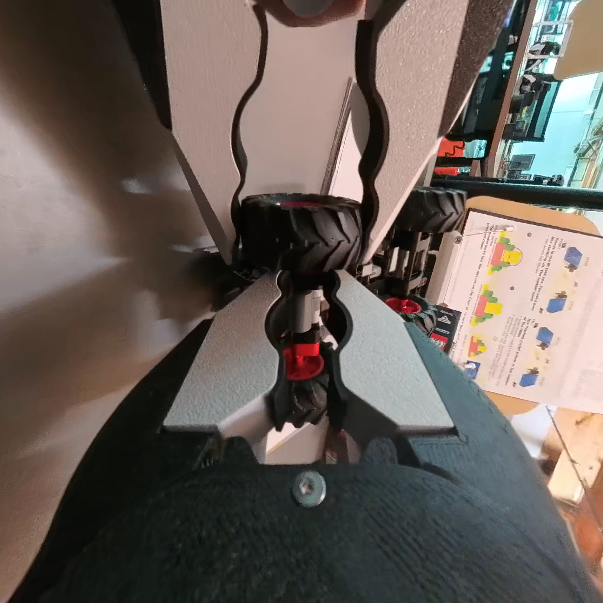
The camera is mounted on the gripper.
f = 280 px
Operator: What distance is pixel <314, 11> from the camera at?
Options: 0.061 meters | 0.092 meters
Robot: 0.092 meters
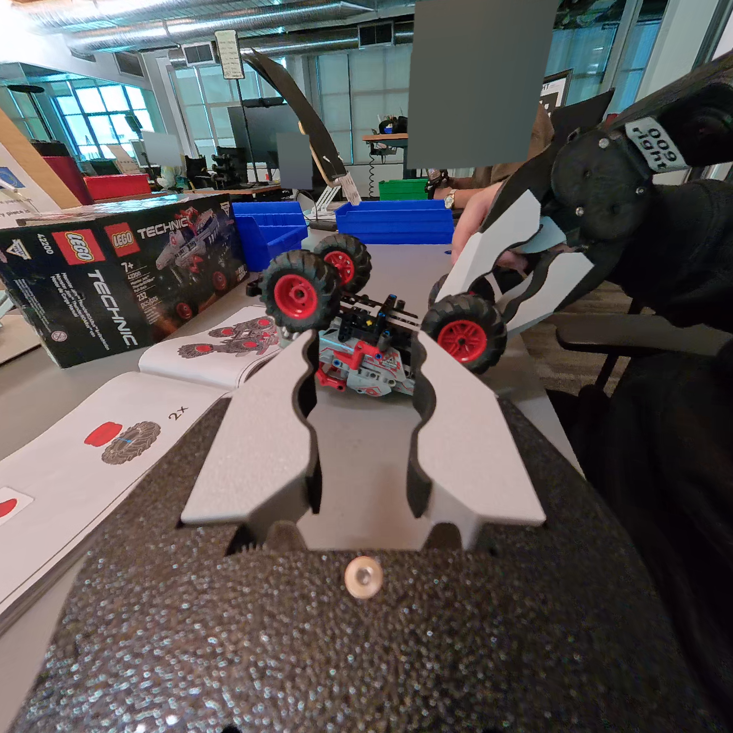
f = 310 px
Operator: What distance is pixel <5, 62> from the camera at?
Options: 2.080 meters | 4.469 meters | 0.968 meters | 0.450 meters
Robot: 4.469 meters
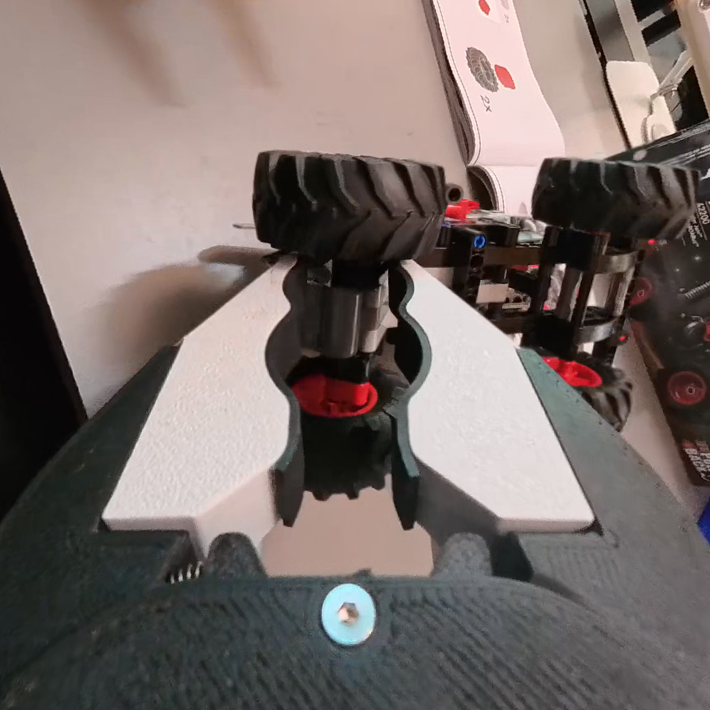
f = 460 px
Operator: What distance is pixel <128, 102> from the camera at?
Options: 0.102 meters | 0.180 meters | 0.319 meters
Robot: 0.180 meters
